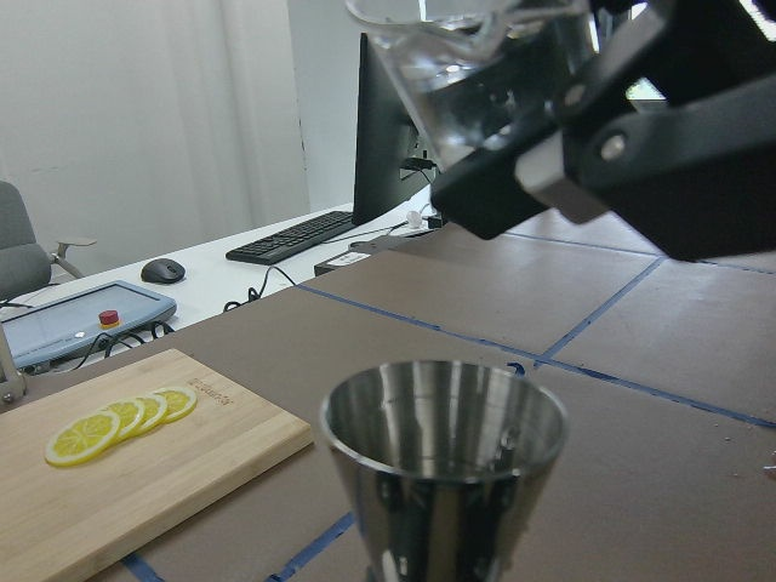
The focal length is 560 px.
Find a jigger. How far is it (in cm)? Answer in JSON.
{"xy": [445, 448], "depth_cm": 23.4}
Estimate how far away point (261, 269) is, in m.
1.245
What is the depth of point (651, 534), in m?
0.358
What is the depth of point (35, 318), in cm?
97.3
